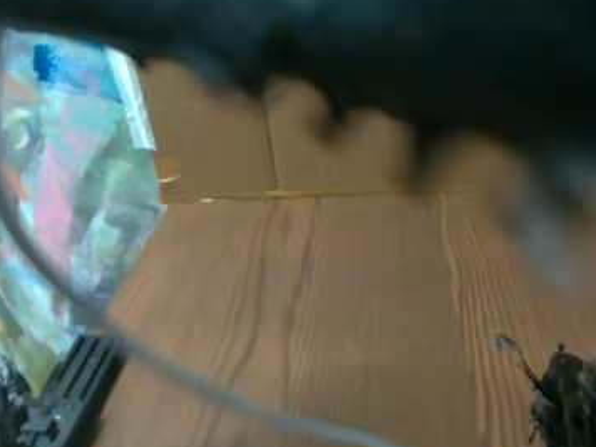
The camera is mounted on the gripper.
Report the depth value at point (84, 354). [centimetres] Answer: Looks like 62 centimetres.
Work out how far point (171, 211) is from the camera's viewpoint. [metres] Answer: 0.93 metres or so.
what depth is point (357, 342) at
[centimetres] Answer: Estimated at 63 centimetres.
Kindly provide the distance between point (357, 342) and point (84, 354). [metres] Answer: About 0.32 metres.
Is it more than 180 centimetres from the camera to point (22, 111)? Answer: No
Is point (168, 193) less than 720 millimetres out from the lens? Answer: No
